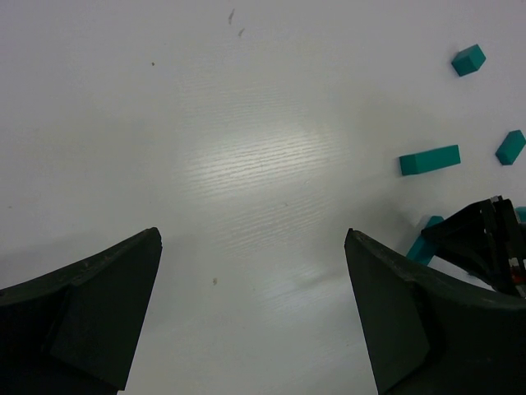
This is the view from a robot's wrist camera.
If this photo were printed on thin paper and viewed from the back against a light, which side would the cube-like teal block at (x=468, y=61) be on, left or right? left
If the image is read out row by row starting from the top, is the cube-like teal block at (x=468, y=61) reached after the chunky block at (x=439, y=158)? no
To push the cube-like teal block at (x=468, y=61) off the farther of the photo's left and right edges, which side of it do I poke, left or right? right
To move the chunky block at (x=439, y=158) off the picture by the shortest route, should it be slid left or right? right
